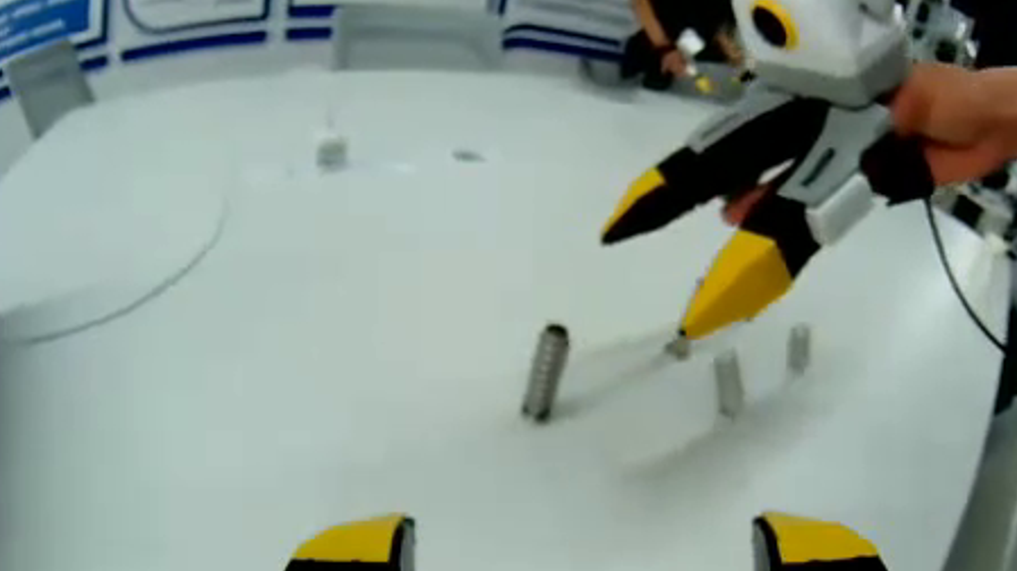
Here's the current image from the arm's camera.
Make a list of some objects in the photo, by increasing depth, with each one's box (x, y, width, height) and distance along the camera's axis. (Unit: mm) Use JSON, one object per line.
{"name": "metal spring", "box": [521, 324, 50, 100], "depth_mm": 224}
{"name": "metal spring", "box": [713, 351, 32, 68], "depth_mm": 291}
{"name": "metal spring", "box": [788, 324, 23, 52], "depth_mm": 360}
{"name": "white chair", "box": [333, 5, 170, 65], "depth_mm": 872}

